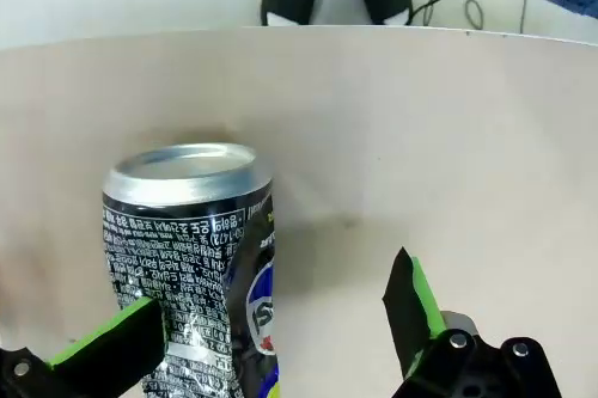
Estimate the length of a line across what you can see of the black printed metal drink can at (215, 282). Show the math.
True span ≈ 4.8 cm
Edges: (115, 289), (272, 279)
Apparent span = sqrt((272 - 115)^2 + (289 - 279)^2) = 157 px
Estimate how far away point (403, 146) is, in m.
0.160
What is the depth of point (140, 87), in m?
0.151
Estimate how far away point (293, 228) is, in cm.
16.5
